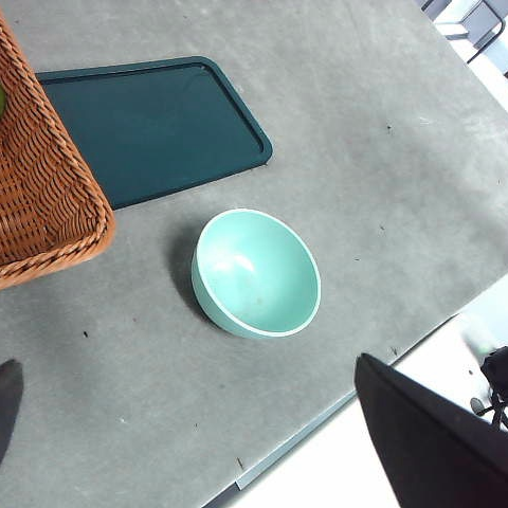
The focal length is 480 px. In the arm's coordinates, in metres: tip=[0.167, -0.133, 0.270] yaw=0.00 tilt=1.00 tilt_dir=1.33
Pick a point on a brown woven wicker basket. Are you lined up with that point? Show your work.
Brown woven wicker basket: at (47, 181)
Spot straight below the gripper: (60, 501)
Gap right in the image: about -0.051 m
Gap up in the image: about 0.225 m
Image right, in the arm's axes = (cos(yaw), sin(yaw)) = (cos(0.00), sin(0.00)) = (1.000, 0.000)
Image up, in the arm's axes = (-sin(yaw), cos(yaw)) = (0.000, 1.000)
Move = gap right * image right + gap up * image up = -0.051 * (1.000, 0.000) + 0.225 * (0.000, 1.000) = (-0.051, 0.225) m
Target = tip + move = (0.167, -0.133) + (-0.051, 0.225) = (0.116, 0.092) m
Distance to move = sqrt((-0.051)^2 + 0.225^2) = 0.231 m
Lined up (within 0.02 m)? 0.231 >= 0.02, so no
